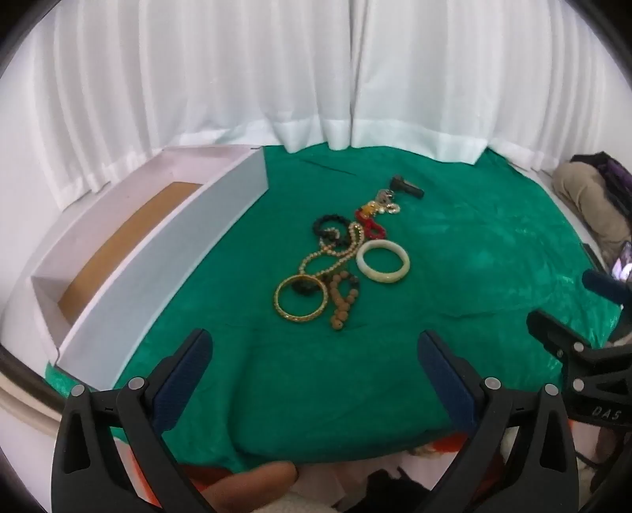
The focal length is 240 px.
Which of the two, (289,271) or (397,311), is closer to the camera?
(397,311)

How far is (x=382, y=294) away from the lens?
0.28m

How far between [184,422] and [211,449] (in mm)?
41

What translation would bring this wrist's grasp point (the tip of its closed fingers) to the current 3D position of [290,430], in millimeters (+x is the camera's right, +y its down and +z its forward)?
(-20, 115, 49)

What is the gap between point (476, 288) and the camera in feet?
0.85

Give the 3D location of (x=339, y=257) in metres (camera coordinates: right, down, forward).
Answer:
(0.035, -0.009, 0.328)

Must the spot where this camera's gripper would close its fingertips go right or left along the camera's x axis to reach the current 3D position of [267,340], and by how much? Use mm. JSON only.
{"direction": "left", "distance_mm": 49}

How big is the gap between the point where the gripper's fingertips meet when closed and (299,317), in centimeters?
13.4

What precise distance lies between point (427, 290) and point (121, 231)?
0.55 m

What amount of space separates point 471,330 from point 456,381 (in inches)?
8.02

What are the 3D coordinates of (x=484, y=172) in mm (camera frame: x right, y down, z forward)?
(425, -227, 458)

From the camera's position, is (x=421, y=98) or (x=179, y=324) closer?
(x=179, y=324)

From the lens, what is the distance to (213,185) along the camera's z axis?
309 millimetres

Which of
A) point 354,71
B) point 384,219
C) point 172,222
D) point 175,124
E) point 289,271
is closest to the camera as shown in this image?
point 172,222

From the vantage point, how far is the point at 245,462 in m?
0.16

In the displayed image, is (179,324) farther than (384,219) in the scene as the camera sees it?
No

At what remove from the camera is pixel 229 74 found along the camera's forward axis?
1.464 feet

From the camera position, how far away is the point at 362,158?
0.56 meters

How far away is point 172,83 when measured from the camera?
1.421 feet

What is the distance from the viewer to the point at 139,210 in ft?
1.35

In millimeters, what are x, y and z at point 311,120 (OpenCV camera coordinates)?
(-3, -370, 543)

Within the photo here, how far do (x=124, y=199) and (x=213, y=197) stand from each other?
0.25 m

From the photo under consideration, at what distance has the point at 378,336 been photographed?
0.786ft

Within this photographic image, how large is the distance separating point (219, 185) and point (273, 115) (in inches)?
13.75

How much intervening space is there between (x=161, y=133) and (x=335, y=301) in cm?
66.9

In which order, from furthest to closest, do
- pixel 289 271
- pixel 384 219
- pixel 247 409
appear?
pixel 384 219 → pixel 289 271 → pixel 247 409

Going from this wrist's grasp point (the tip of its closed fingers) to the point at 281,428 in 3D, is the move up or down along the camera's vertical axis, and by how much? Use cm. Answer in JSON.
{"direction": "down", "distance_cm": 11.4}
